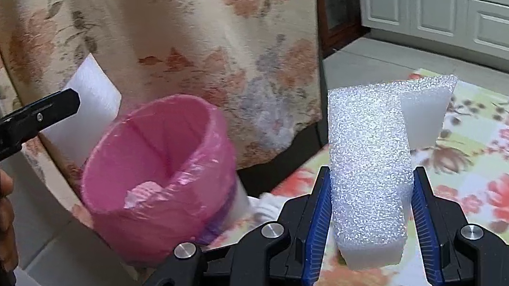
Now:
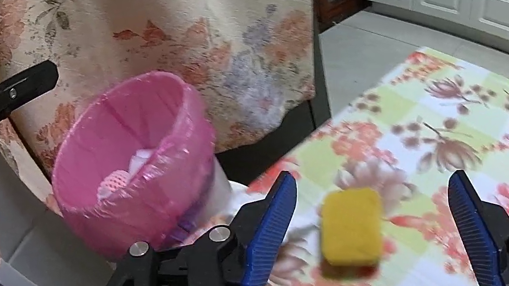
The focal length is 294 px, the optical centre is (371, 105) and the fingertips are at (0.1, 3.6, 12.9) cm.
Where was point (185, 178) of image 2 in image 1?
[215, 185]
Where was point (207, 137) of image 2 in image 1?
[230, 152]
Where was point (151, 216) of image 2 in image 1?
[184, 219]
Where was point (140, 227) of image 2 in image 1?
[172, 230]
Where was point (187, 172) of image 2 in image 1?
[217, 180]
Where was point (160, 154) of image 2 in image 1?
[194, 163]
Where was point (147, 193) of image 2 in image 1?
[182, 197]
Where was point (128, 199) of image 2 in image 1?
[165, 202]
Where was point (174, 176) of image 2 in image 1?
[206, 182]
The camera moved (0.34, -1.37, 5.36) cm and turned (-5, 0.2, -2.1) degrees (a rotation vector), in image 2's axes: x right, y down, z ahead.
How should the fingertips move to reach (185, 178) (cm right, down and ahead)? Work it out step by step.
Same point in image 1: (215, 185)
Lens distortion: too large to triangulate
Estimated depth ≈ 24.1 cm
Right of the camera ≈ -18.3 cm
Down from the camera ≈ 7.2 cm
Offset = (right, down, depth) − fingertips = (-18.3, 7.2, 24.1) − (0.1, 3.6, 12.9) = (-18.4, 3.6, 11.2) cm
Between the fingers? no
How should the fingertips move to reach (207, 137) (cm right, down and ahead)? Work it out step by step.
Same point in image 1: (230, 152)
Lens distortion: too large to triangulate
Estimated depth ≈ 30.4 cm
Right of the camera ≈ -19.1 cm
Down from the camera ≈ 3.8 cm
Offset = (right, down, depth) − fingertips = (-19.1, 3.8, 30.4) − (0.1, 3.6, 12.9) = (-19.2, 0.2, 17.5) cm
Between the fingers? no
